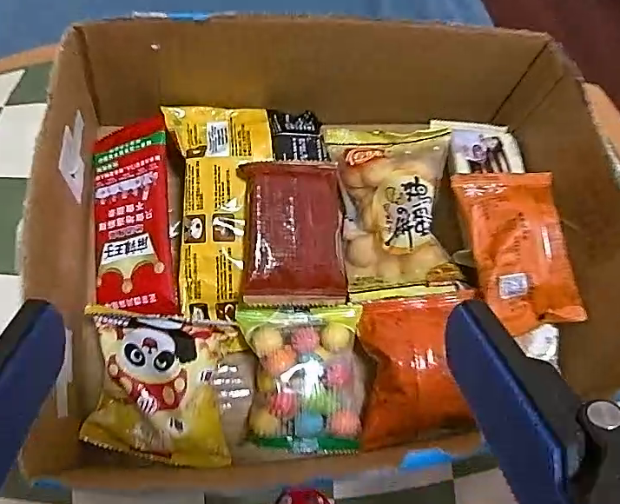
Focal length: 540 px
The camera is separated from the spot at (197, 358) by 0.27 metres.
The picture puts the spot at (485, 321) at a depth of 0.11 metres.
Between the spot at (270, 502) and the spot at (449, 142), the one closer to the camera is the spot at (270, 502).
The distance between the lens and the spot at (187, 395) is 0.27 metres.
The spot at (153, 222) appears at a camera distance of 0.31 metres.
